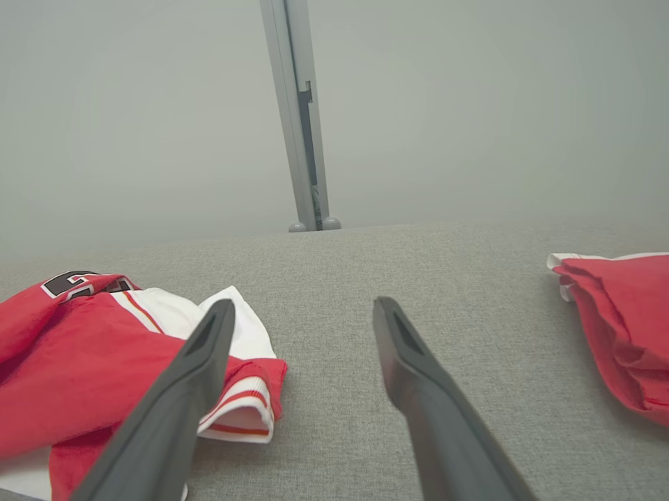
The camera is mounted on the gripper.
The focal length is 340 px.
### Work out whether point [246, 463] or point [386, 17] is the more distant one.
Point [386, 17].

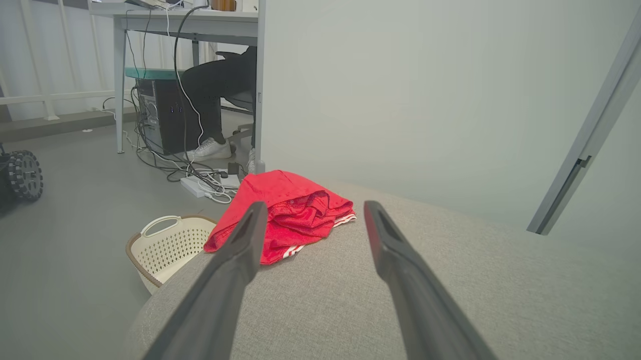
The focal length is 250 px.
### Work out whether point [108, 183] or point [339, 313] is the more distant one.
Point [108, 183].

